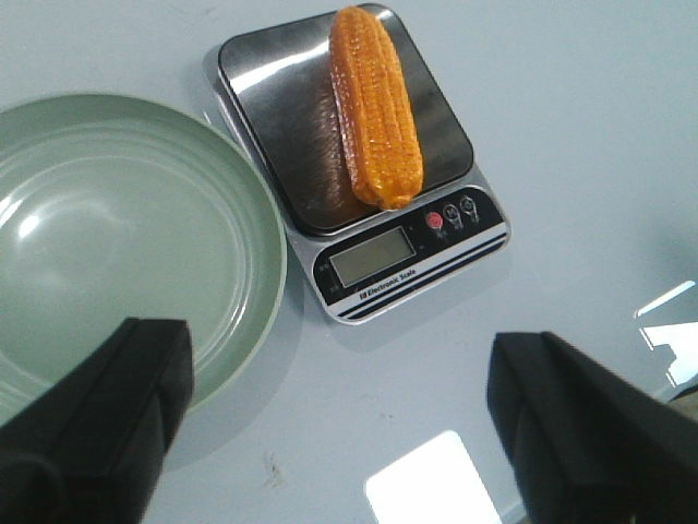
**Question:** Find the depth of the surface at <514, 98>. (in millimetres) No need to be exact. Number only.
**Answer:** 440

**Question:** Find the depth of the surface at <166, 334>. (in millimetres) No need to be exact. Number only.
**Answer:** 100

**Question:** Find the depth of the surface at <344, 128>. (in millimetres) No need to be exact. Number only.
**Answer:** 320

**Question:** Find the depth of the surface at <453, 319>. (in millimetres) No need to be exact. Number only.
**Answer:** 361

